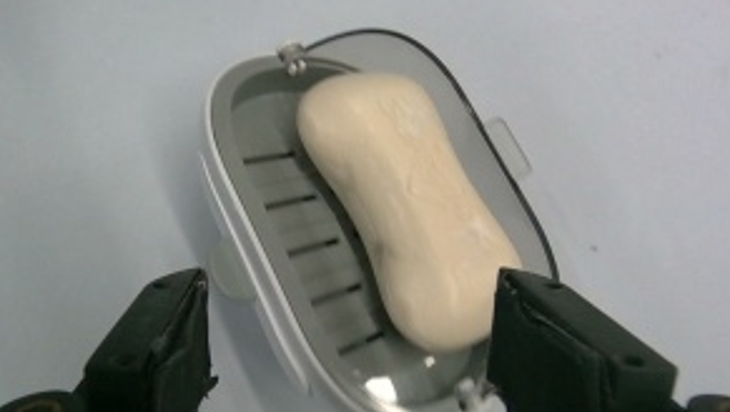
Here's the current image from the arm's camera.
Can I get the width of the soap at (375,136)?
It's about 3.6 centimeters across.

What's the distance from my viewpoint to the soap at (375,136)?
About 16.1 centimeters from the camera.

